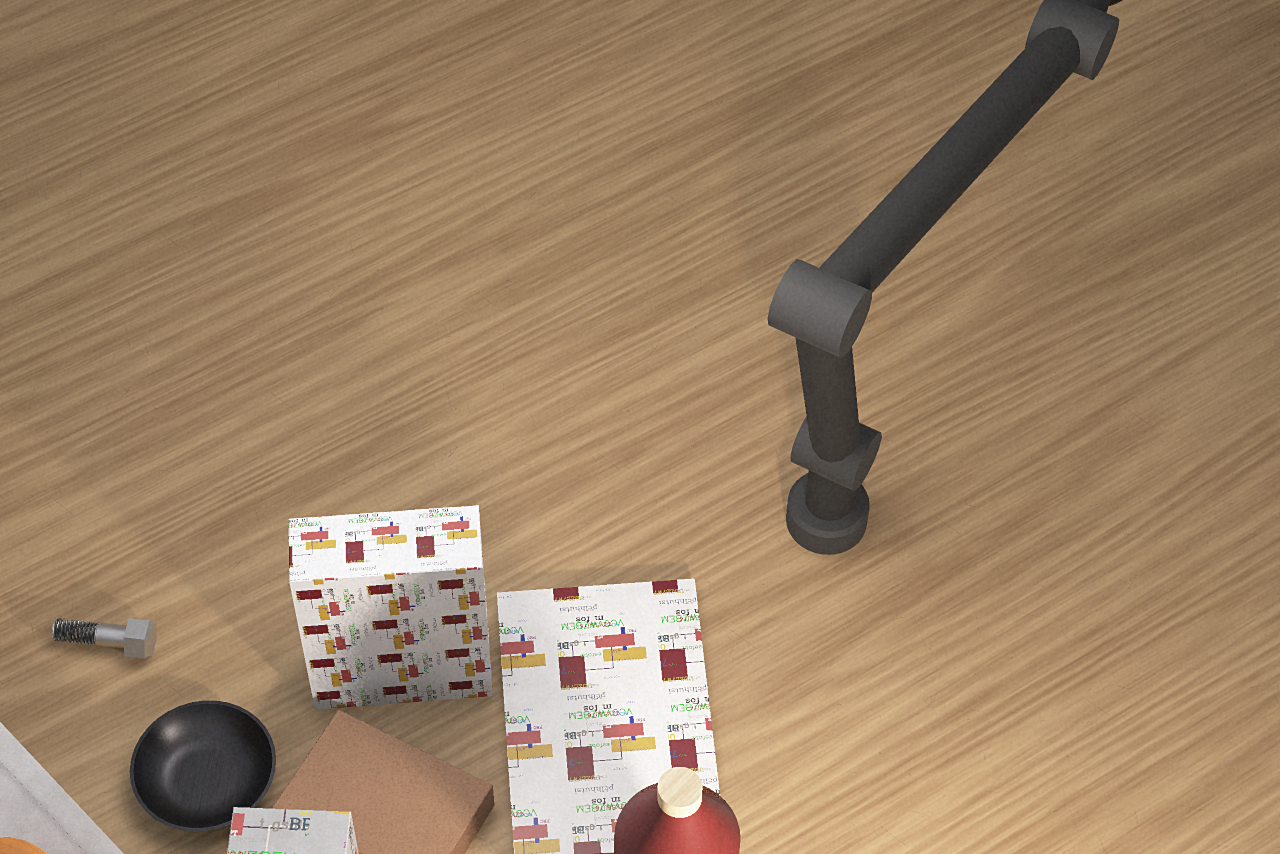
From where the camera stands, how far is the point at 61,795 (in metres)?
1.493

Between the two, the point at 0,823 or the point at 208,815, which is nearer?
the point at 0,823

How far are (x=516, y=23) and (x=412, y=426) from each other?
1.599 ft

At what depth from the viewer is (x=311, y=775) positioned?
2014 millimetres

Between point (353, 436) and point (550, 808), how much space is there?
1.334ft

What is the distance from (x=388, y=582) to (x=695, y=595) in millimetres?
313

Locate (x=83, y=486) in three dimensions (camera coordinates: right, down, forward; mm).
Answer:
(-481, 51, 2209)

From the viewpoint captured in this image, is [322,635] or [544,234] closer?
[322,635]

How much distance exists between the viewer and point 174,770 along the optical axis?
2053 mm

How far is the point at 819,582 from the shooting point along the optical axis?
2162mm

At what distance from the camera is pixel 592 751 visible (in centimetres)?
205.5

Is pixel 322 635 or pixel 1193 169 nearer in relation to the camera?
pixel 322 635

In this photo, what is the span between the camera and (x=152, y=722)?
2.081m

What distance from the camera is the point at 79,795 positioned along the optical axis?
2044 mm

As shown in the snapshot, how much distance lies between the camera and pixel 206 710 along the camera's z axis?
2065 millimetres

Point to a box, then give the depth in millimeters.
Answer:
(391,606), 1963 millimeters

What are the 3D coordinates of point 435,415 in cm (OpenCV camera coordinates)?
(-18.1, -1.0, 225.5)

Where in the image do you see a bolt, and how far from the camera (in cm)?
(109,635), 209.9 cm
